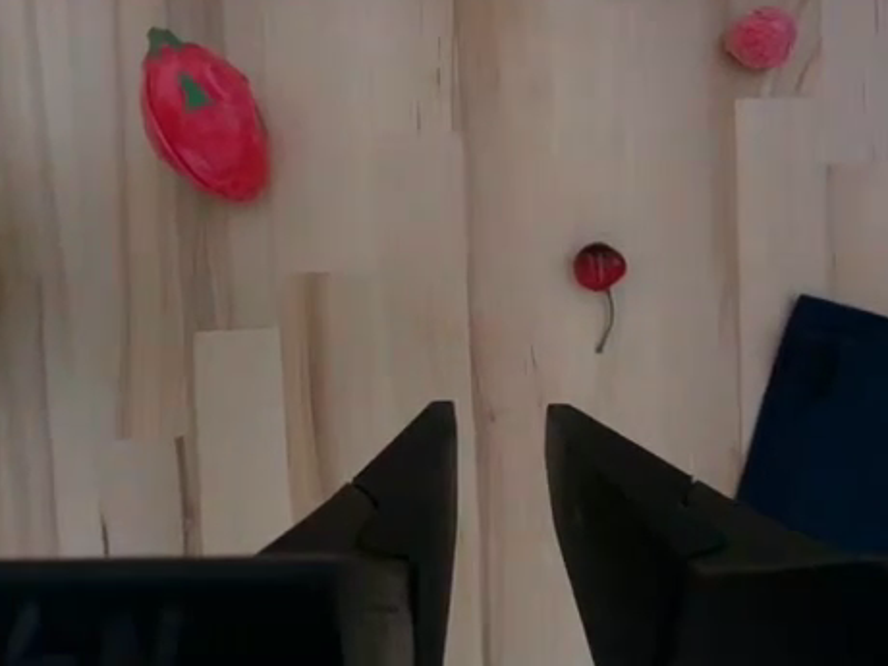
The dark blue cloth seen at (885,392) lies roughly 29 cm from the fingertips.
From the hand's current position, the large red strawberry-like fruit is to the left.
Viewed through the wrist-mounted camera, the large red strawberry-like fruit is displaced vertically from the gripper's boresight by 6 cm up.
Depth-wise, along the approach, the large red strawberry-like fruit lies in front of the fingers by 17 cm.
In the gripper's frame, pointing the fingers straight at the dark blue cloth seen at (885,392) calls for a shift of 21 cm right and 8 cm down.
